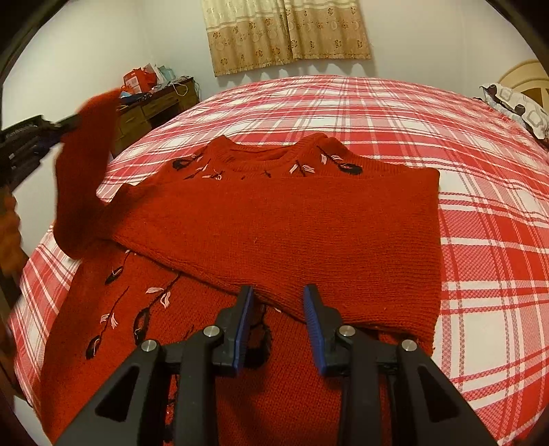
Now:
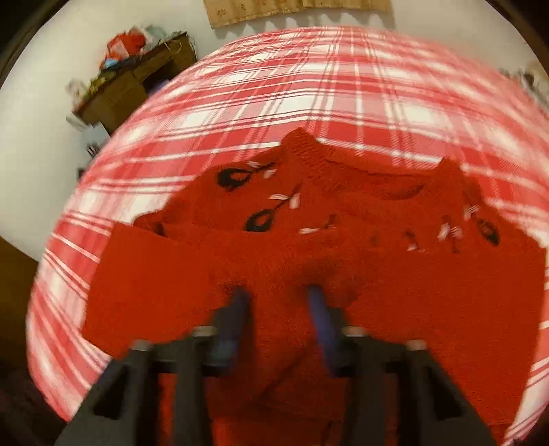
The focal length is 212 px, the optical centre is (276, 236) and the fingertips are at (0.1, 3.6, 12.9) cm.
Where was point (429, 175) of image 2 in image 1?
[294, 145]
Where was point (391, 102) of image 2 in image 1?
[304, 118]
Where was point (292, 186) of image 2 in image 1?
[207, 162]
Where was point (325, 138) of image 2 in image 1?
[241, 142]
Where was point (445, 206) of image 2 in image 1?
[300, 157]
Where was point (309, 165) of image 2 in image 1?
[217, 150]
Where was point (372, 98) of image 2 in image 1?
[291, 118]
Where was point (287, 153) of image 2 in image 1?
[209, 147]
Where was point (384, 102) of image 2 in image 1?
[298, 119]
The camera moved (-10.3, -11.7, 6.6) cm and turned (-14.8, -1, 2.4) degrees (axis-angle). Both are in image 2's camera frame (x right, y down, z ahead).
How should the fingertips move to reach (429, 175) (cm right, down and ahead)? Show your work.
In image 1: (294, 145)
Lens distortion: too large to triangulate
Depth by eye: about 13.5 cm
Right of the camera: about 12.6 cm
Down from the camera: about -5.0 cm
Offset = (right, down, depth) - fingertips = (12.6, -5.0, 13.5) - (0.1, 3.6, 12.9) = (12.5, -8.6, 0.6) cm
Is that point where the fingertips would close? no
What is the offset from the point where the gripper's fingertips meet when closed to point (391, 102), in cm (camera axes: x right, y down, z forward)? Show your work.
In image 1: (304, 118)
Lens distortion: too large to triangulate
Depth by eye: about 20.1 cm
Right of the camera: about 14.7 cm
Down from the camera: about -17.1 cm
Offset = (right, down, depth) - fingertips = (14.7, -17.1, 20.1) - (0.1, 3.6, 12.9) = (14.6, -20.7, 7.2) cm
Is that point where the fingertips would close? no
